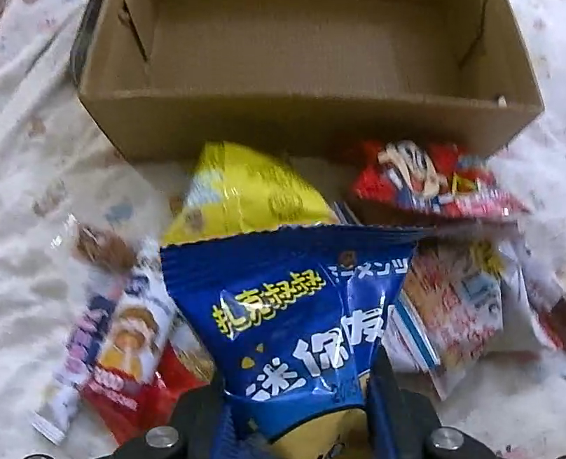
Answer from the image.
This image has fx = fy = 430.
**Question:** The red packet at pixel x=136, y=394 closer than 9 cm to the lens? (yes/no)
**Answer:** no

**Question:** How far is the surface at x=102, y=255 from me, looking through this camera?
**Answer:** 25.5 cm or so.

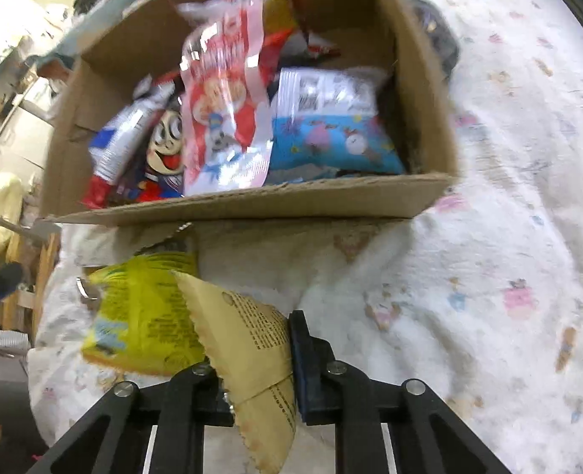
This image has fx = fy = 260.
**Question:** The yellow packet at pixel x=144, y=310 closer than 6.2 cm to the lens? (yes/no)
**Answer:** no

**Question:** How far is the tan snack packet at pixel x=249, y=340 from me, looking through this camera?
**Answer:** 7.8 cm or so.

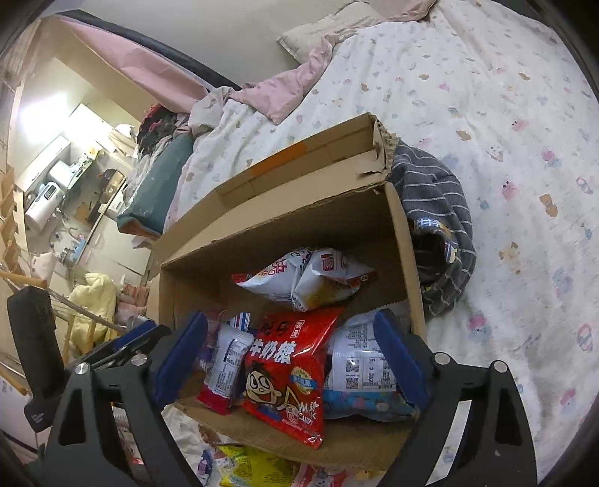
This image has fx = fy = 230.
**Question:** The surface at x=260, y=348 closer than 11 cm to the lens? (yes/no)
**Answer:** no

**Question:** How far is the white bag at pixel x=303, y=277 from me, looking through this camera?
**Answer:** 17.1 cm or so.

